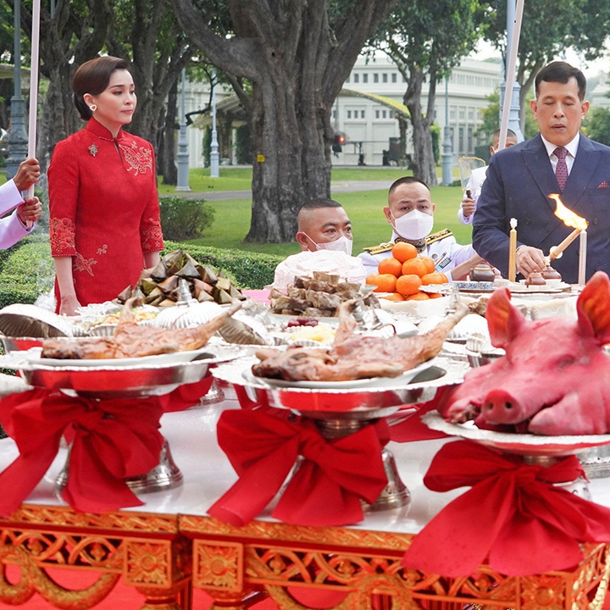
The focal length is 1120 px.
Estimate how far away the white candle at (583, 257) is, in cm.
262.3
